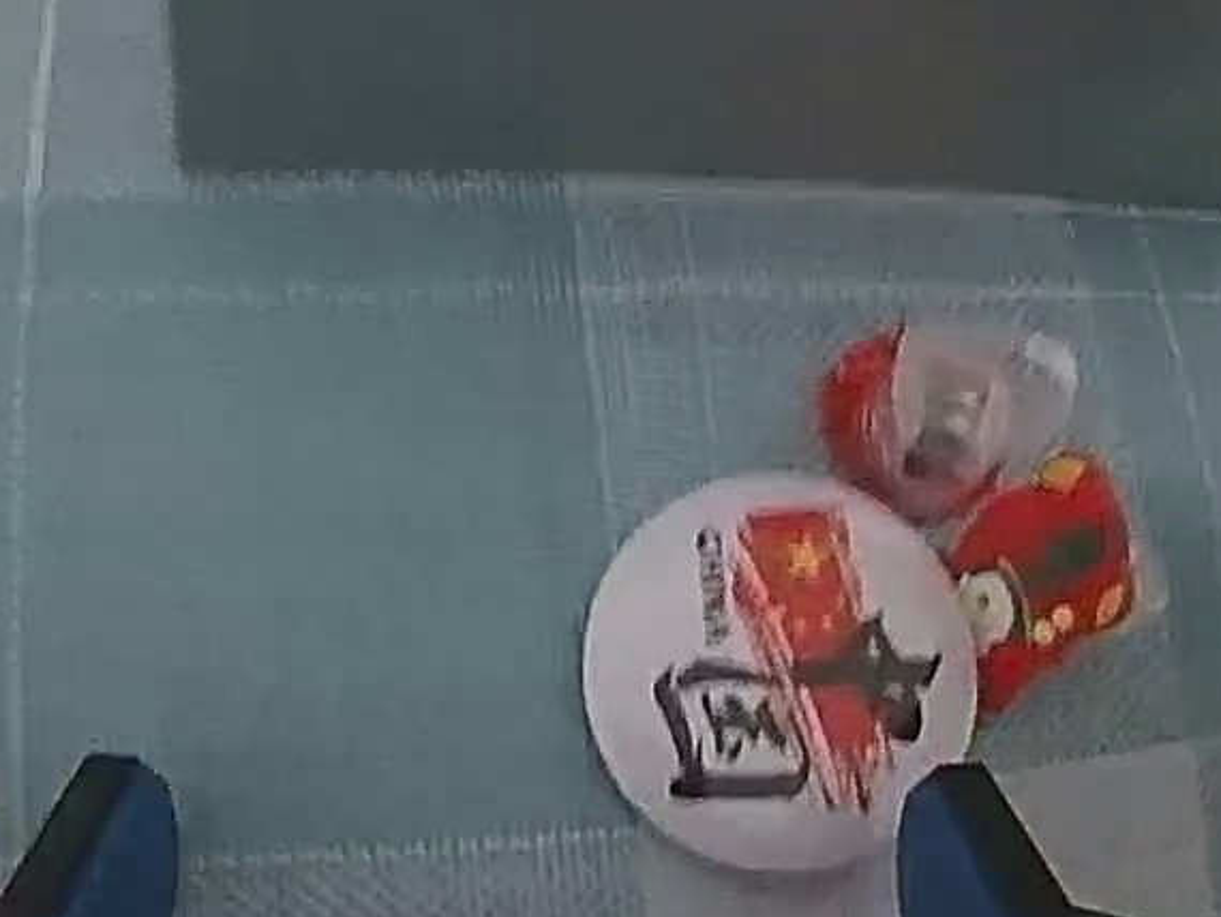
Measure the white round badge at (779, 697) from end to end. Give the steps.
True size ≈ 4.2 cm
Endpoints: (779, 472), (779, 877)
Apparent size = 877 - 472 = 405 px
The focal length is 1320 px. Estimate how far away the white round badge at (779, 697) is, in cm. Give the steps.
Distance from the camera = focal length · true size / apparent size = 1320 · 4.2 / 405 = 13.7 cm
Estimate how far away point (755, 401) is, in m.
0.148
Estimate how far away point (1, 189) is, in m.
0.139
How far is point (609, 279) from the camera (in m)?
0.150
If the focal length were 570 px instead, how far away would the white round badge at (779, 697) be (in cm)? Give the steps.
Distance from the camera = focal length · true size / apparent size = 570 · 4.2 / 405 = 5.9 cm
